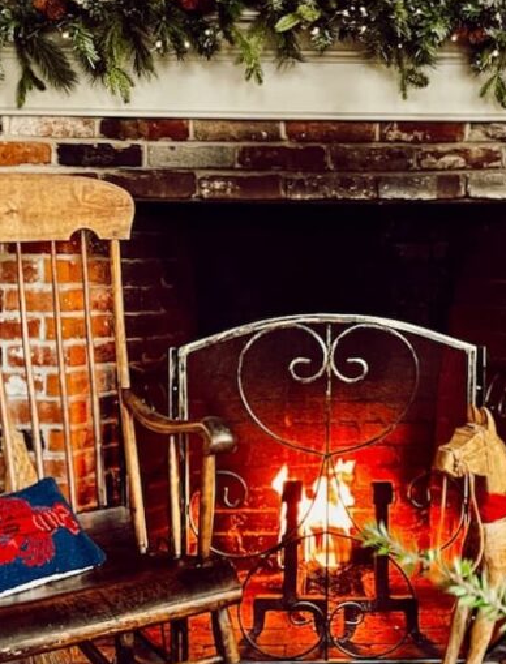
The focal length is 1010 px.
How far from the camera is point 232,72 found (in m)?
2.45

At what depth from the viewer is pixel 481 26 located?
7.62 feet

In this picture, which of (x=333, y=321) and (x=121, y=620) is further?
(x=333, y=321)

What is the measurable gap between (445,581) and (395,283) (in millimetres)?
2261

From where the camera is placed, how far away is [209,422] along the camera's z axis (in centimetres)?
201

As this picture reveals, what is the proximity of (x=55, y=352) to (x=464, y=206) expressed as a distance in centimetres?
115

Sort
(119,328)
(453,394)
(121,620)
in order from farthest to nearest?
1. (453,394)
2. (119,328)
3. (121,620)

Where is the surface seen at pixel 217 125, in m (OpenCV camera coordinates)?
(-0.09, -0.50, 2.49)

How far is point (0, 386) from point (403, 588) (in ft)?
3.97

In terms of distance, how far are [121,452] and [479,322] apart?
1.05 meters

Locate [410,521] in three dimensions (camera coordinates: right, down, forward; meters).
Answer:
(0.45, 0.54, 2.85)

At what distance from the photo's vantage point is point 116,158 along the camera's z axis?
2.51 meters

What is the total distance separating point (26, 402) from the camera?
2.58 meters

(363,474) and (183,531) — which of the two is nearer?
(183,531)

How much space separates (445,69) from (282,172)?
1.53ft

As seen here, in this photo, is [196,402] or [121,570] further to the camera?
[196,402]

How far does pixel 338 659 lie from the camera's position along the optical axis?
247 centimetres

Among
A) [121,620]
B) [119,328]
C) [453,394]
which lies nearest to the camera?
[121,620]

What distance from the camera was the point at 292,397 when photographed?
2.90m

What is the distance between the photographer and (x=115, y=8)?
2.36 metres

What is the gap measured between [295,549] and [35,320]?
2.81 feet

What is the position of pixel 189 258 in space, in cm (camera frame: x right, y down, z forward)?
(-18, -21, 298)

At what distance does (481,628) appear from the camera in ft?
6.98
